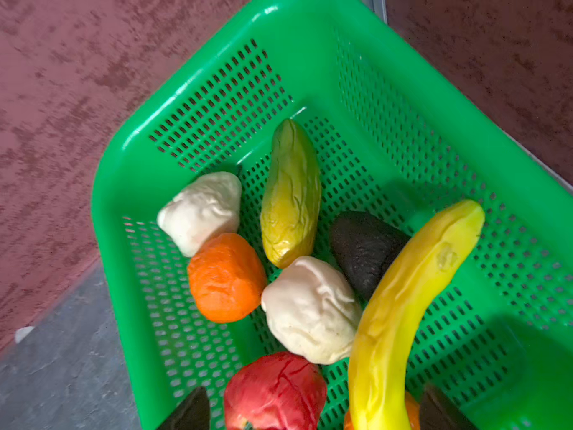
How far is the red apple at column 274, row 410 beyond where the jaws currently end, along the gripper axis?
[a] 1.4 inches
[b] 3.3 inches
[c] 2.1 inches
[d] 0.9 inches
c
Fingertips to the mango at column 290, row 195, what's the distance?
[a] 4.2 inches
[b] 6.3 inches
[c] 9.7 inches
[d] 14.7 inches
b
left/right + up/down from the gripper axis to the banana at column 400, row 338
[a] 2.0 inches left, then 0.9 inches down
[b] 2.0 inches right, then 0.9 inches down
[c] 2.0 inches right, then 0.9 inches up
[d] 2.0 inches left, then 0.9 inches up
b
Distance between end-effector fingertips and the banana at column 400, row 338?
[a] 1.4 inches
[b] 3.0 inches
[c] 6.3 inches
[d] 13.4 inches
b
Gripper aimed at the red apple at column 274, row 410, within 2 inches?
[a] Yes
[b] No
b
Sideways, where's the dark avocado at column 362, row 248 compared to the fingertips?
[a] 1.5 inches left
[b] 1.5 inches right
b
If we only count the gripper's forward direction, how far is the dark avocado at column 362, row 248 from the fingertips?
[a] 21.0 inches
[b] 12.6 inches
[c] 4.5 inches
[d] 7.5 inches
c
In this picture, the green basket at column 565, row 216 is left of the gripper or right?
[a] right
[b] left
a
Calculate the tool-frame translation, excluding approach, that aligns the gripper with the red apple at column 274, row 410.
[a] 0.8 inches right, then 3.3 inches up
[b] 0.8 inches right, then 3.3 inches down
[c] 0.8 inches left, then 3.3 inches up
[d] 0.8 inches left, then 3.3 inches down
d
